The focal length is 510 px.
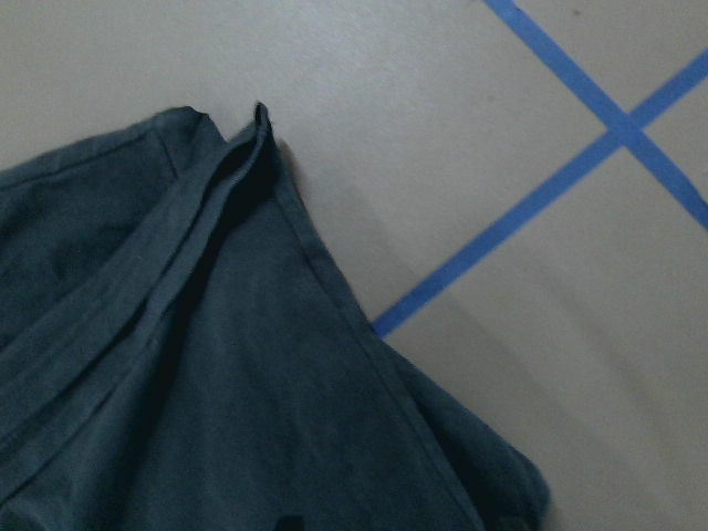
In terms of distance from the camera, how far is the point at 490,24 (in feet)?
0.810

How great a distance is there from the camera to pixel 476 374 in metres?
0.235

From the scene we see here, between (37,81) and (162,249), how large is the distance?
5.37 inches

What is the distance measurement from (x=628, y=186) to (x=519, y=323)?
78 millimetres

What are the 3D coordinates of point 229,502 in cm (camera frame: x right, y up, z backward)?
(-6.0, -11.3, -24.2)

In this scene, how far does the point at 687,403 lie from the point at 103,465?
27.3cm

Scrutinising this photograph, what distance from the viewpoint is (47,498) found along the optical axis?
0.869 ft

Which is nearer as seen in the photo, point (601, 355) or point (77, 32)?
point (601, 355)

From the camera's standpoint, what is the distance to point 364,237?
0.250m

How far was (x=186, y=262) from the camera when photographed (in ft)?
0.825

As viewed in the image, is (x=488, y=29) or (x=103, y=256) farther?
(x=103, y=256)

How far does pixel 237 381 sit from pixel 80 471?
97 millimetres

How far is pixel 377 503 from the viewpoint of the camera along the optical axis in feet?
0.732

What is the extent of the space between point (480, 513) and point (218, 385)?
132 millimetres

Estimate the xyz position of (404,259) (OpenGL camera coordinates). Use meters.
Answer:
(0.023, 0.002, -0.246)

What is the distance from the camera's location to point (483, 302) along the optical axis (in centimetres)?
23.7

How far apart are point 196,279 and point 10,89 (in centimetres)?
17.0

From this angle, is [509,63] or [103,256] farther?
[103,256]

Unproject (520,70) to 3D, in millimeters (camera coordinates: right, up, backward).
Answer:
(78, 92, -242)

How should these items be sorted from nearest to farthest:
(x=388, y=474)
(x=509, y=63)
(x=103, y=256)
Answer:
(x=388, y=474), (x=509, y=63), (x=103, y=256)

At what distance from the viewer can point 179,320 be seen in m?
0.255

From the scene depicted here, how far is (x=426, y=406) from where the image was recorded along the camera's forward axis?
8.53 inches

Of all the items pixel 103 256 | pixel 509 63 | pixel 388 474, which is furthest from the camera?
pixel 103 256
